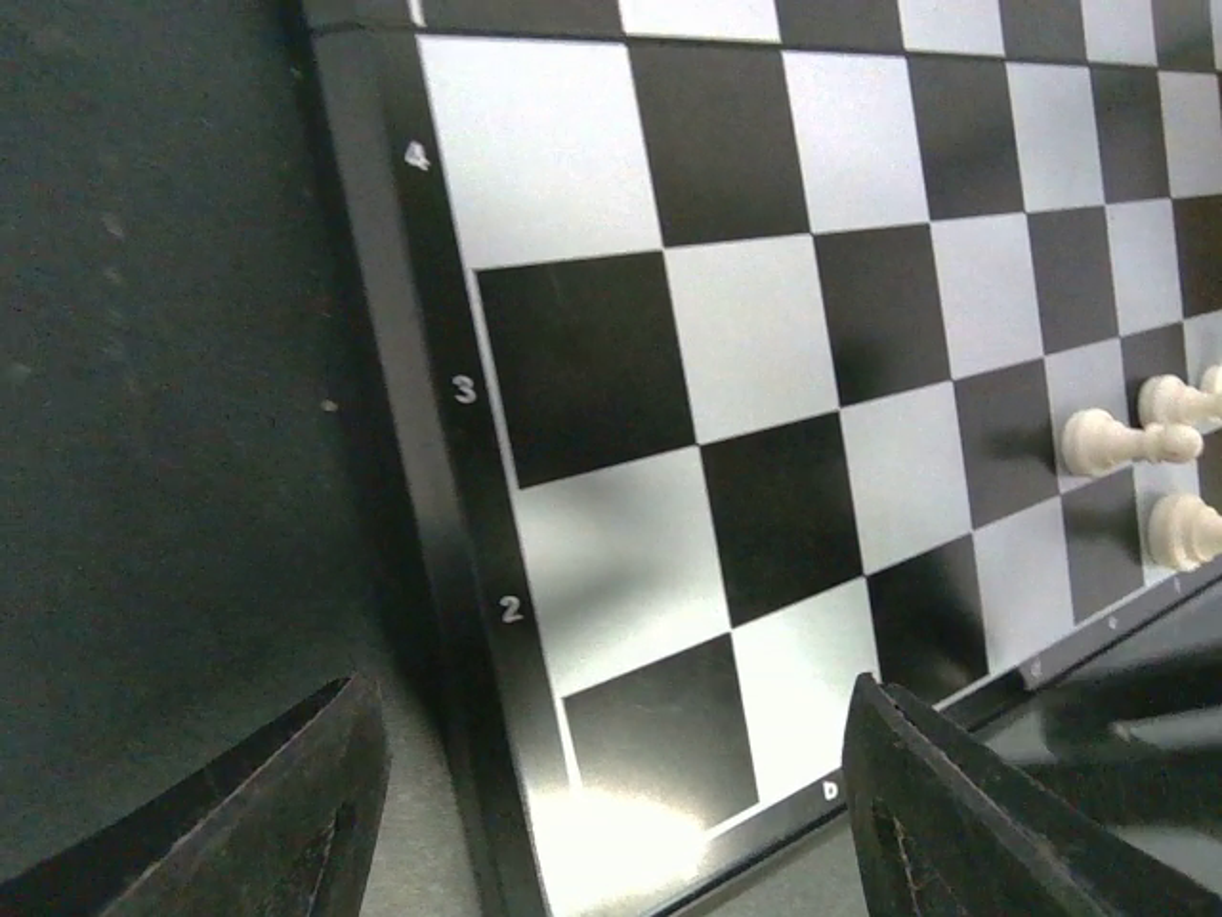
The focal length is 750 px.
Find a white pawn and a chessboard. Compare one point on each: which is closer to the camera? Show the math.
White pawn: at (1186, 526), depth ≈ 18.0 cm
Chessboard: at (753, 291), depth ≈ 12.5 cm
Compare the depths: 12.5 < 18.0
Closer: chessboard
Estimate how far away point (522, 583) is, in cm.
10.7
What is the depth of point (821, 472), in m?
0.13
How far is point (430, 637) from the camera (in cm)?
10.7
